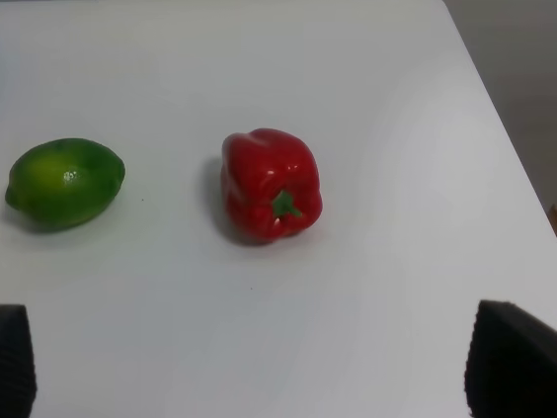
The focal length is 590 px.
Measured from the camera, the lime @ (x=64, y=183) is 0.418 meters away.
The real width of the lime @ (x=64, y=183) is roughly 0.075 meters.
